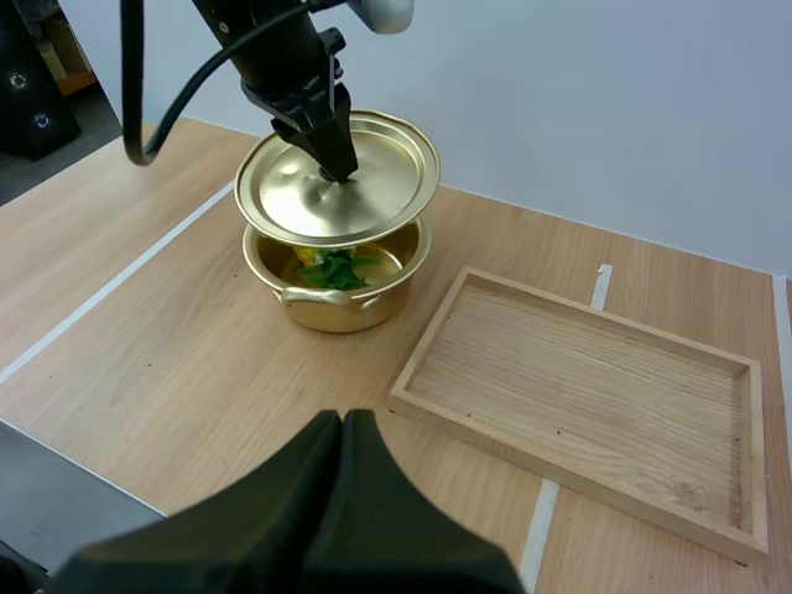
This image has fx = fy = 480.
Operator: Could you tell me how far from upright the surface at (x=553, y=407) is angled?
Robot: around 90°
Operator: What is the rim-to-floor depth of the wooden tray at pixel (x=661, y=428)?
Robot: around 0.016 m
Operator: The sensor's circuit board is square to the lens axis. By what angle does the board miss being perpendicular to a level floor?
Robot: around 48°
